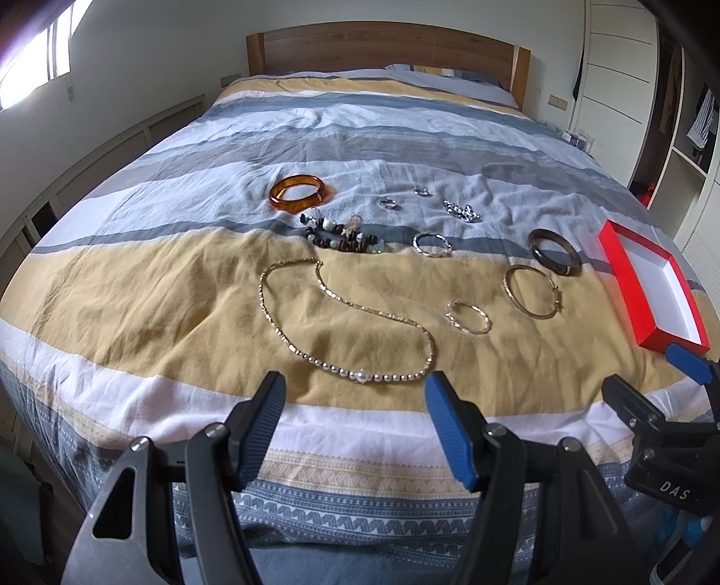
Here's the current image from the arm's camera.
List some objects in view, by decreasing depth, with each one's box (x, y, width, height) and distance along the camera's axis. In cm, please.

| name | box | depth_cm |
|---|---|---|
| amber bangle | [269, 175, 58, 39] | 33.8 |
| silver bracelet | [443, 200, 38, 23] | 32.0 |
| dark brown bangle | [527, 229, 54, 47] | 29.0 |
| black beaded bracelet | [300, 214, 84, 39] | 27.2 |

